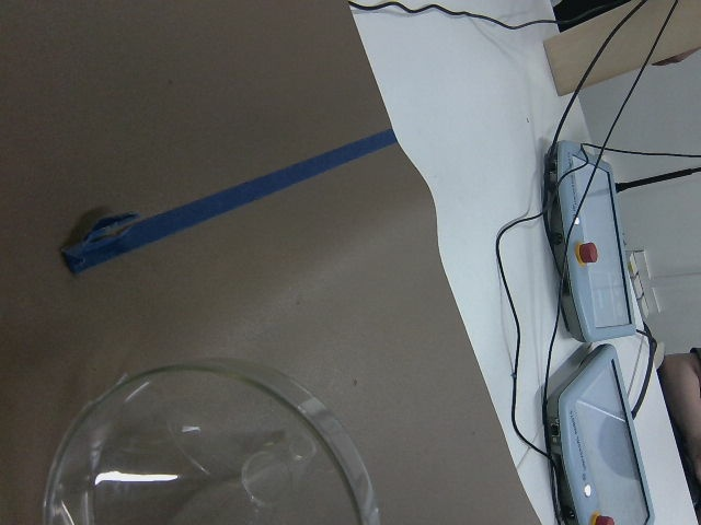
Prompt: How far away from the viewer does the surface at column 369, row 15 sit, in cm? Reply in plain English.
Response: The surface at column 369, row 15 has a depth from the camera of 50.7 centimetres.

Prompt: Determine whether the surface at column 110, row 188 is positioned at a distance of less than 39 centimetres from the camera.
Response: yes

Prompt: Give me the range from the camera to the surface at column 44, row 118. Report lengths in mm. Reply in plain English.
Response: The depth of the surface at column 44, row 118 is 198 millimetres.

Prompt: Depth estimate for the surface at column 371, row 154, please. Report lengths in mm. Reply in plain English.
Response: The surface at column 371, row 154 has a depth from the camera of 328 millimetres.

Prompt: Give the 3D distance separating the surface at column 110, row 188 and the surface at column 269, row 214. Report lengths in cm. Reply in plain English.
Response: The 3D distance between the surface at column 110, row 188 and the surface at column 269, row 214 comes to 8.0 centimetres.

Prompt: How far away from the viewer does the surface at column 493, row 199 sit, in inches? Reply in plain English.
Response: Relative to the camera, the surface at column 493, row 199 sits at a depth of 24.9 inches.

